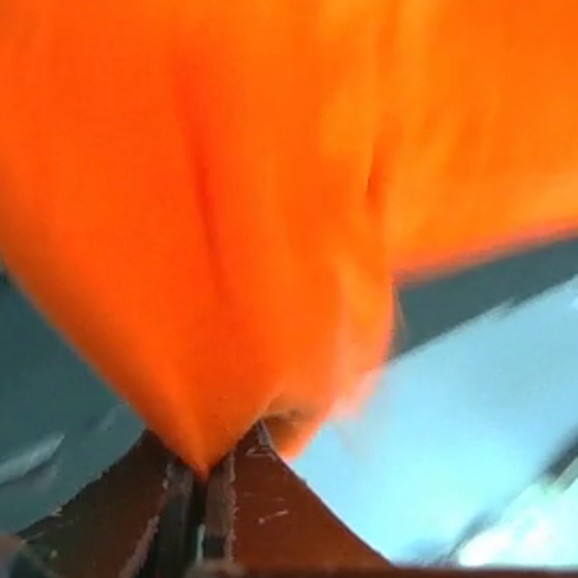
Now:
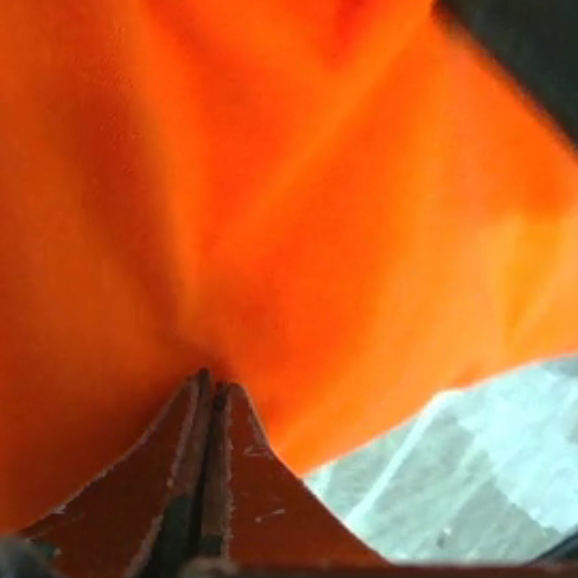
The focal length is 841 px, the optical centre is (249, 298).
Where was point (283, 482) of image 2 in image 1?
on the gripper
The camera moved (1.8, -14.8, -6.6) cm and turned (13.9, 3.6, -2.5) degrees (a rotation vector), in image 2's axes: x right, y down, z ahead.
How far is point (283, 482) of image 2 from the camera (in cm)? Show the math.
Same point in image 1: it moves with the camera, so can't triangulate
Depth by eye ≈ 9.8 cm
